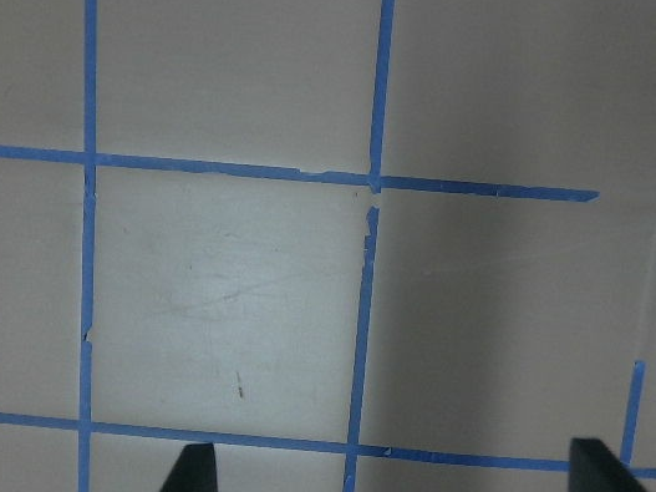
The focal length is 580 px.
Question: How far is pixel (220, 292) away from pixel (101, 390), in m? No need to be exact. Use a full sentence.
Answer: Pixel (101, 390) lies at a distance from pixel (220, 292) of about 0.14 meters.

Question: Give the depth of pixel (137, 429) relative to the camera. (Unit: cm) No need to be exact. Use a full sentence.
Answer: Pixel (137, 429) lies at roughly 52 centimeters from the camera.

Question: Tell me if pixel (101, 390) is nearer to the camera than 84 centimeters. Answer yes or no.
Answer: yes

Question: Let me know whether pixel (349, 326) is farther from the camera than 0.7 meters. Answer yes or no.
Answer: no

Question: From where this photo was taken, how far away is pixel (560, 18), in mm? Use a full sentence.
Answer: From where the picture was taken, pixel (560, 18) is about 436 millimeters away.

